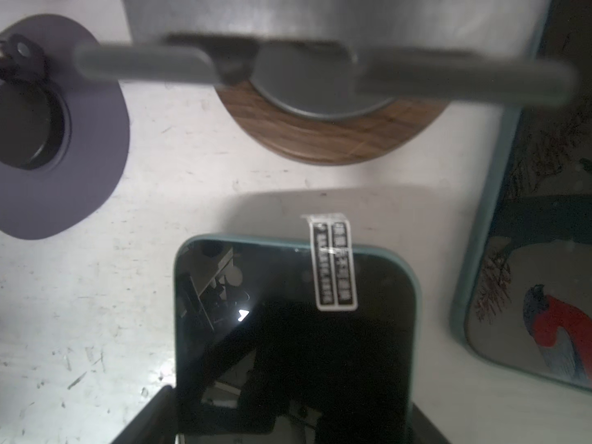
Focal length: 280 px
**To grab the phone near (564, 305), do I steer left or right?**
Right

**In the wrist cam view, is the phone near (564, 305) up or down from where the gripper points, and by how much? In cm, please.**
3.6 cm up

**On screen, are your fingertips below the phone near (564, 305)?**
Yes

